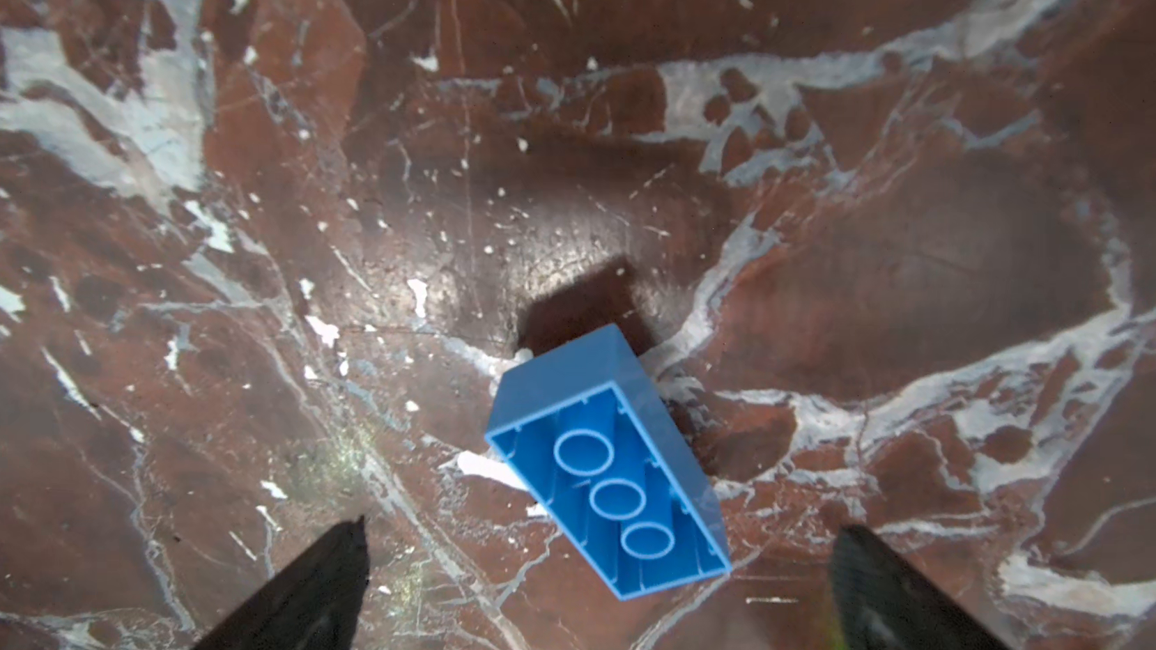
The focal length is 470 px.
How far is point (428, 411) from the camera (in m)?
0.130
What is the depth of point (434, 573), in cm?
16.5
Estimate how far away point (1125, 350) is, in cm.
11.0
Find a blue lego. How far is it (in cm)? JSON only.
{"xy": [584, 434], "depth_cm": 9.8}
